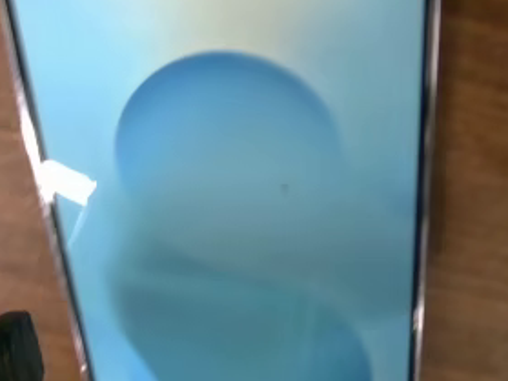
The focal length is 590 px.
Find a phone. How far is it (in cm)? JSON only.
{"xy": [223, 4], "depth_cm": 9.4}
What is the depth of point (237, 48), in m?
0.10
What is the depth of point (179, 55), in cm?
9.7
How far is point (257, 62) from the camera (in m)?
0.10
